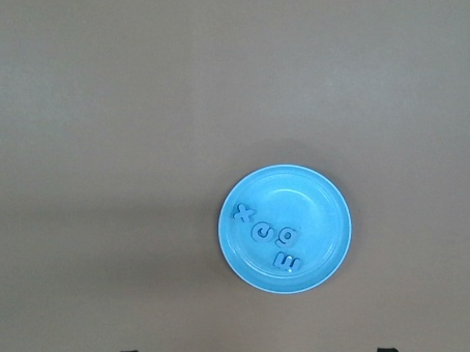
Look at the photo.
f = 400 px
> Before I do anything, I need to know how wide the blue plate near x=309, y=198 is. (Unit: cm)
19.8cm.
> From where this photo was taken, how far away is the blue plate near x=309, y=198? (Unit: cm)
60.8cm.
